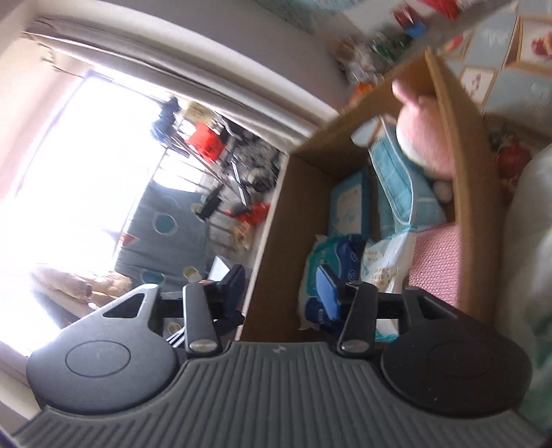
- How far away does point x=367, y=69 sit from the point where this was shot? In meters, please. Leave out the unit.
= 1.36
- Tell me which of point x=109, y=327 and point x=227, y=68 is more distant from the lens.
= point x=227, y=68
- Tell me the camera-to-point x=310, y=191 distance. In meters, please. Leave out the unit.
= 0.43
